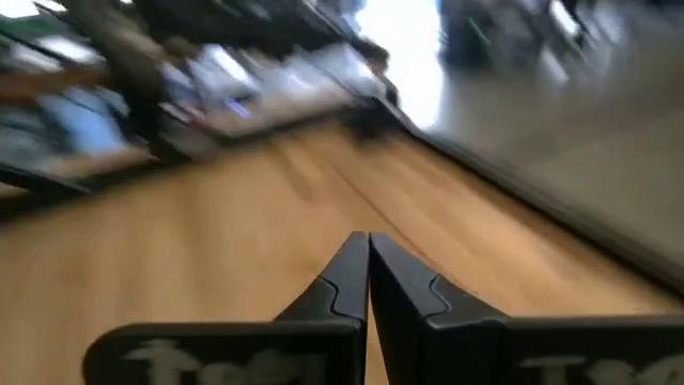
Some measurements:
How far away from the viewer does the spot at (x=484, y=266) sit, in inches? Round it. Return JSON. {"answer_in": 14}
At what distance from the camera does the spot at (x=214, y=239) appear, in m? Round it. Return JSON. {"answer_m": 0.43}
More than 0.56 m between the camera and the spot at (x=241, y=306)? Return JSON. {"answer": false}
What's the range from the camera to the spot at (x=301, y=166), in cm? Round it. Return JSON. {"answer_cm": 56}
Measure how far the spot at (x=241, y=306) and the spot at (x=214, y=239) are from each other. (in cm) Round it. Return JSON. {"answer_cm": 12}
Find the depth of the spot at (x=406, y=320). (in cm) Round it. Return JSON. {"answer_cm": 7}
